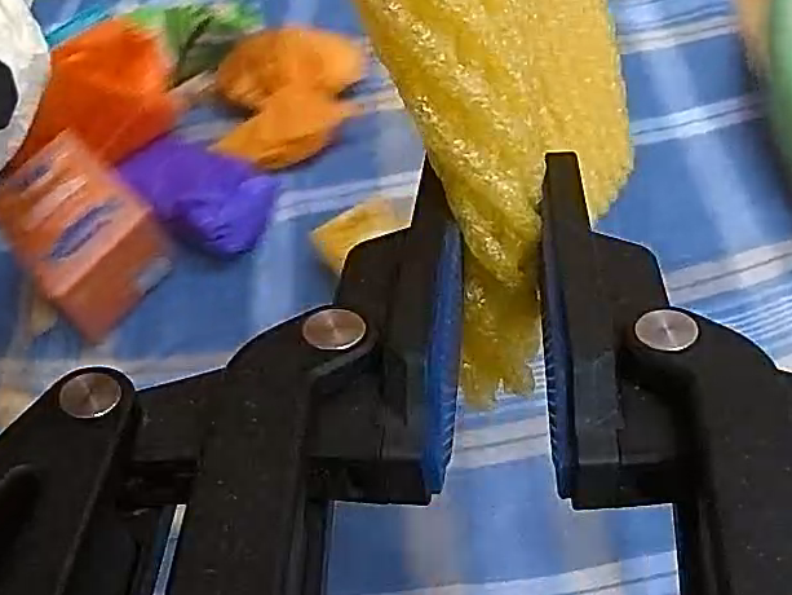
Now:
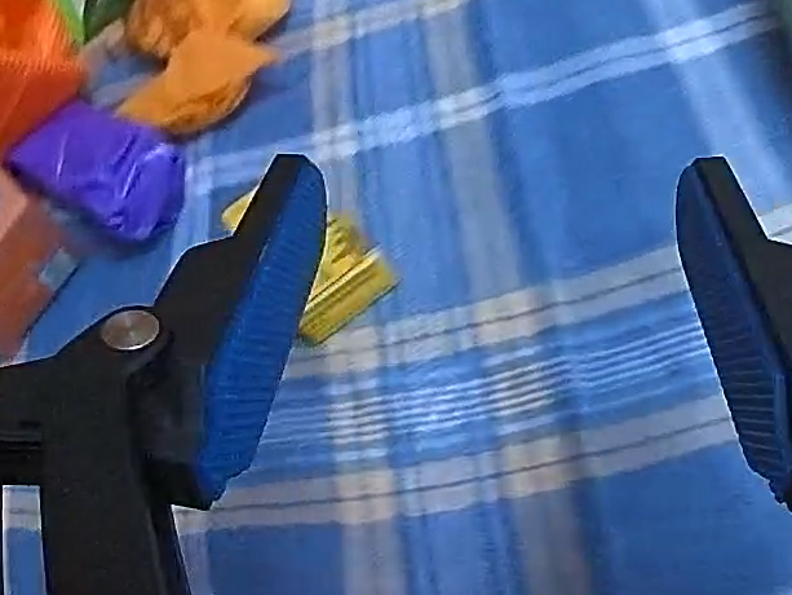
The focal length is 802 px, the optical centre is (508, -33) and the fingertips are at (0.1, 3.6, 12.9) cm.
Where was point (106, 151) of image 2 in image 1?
[209, 177]
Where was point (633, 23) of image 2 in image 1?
[648, 107]
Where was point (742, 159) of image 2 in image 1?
[731, 214]
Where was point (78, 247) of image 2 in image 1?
[171, 255]
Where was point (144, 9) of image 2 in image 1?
[236, 64]
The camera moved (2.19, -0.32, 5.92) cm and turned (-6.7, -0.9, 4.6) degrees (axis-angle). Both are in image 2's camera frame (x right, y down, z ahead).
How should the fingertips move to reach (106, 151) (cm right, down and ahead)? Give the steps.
In image 1: (209, 177)
Lens distortion: too large to triangulate
Estimated depth ≈ 20.8 cm
Right of the camera ≈ -11.7 cm
Down from the camera ≈ 5.4 cm
From the fingertips = (right, down, depth) - fingertips = (-11.7, 5.4, 20.8) - (0.1, 3.6, 12.9) = (-11.8, 1.8, 7.9) cm
Would the fingertips close on that exact spot? no
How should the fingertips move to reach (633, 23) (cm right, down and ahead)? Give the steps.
In image 1: (648, 107)
Lens distortion: too large to triangulate
Estimated depth ≈ 23.0 cm
Right of the camera = (x - centre x) * depth / focal length = (633 - 508) * 23.0 / 802 = 3.6 cm
Down from the camera = (y - centre y) * depth / focal length = (23 - (-33)) * 23.0 / 802 = 1.6 cm
From the fingertips = (right, down, depth) - fingertips = (3.6, 1.6, 23.0) - (0.1, 3.6, 12.9) = (3.5, -2.0, 10.1) cm
Would the fingertips close on that exact spot? no
